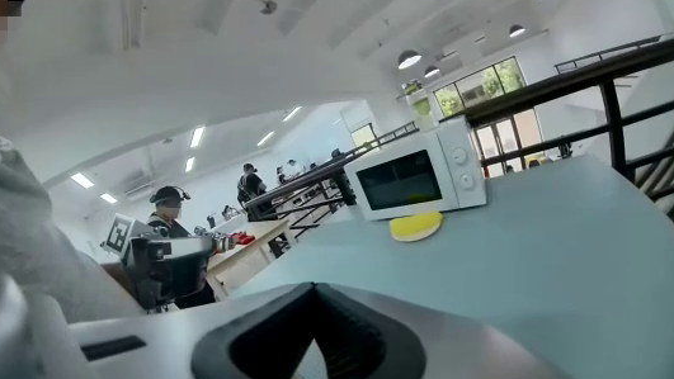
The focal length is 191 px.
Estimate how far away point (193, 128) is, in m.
2.059
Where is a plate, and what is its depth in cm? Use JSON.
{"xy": [415, 226], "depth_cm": 52.1}
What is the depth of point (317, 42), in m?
3.600
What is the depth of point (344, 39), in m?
3.645
